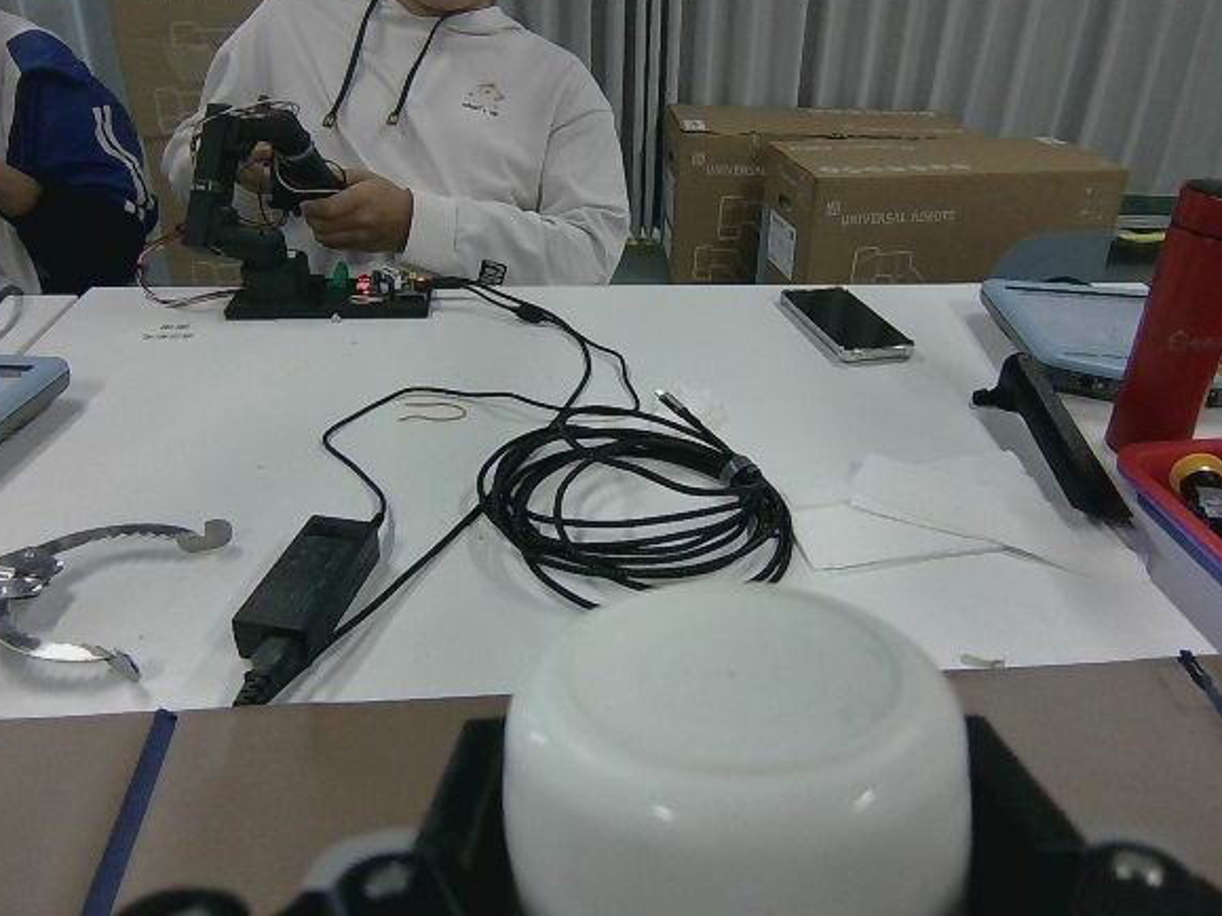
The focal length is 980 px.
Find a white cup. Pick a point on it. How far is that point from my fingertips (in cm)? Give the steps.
Where the fingertips would meet: at (722, 762), depth ≈ 16.0 cm
White cup: at (727, 752), depth ≈ 10.8 cm
Ahead = object depth - fingertip depth = 10.8 - 16.0 = -5.2 cm
Right of the fingertips ≈ -0.3 cm
Down from the fingertips ≈ -2.0 cm
Total distance = sqrt(ahead^2 + right^2 + down^2) = sqrt((-5.2)^2 + (-0.3)^2 + (-2.0)^2) = 5.6 cm
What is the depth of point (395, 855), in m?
0.11
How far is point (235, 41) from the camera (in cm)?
130.1
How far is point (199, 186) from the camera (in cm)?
96.5
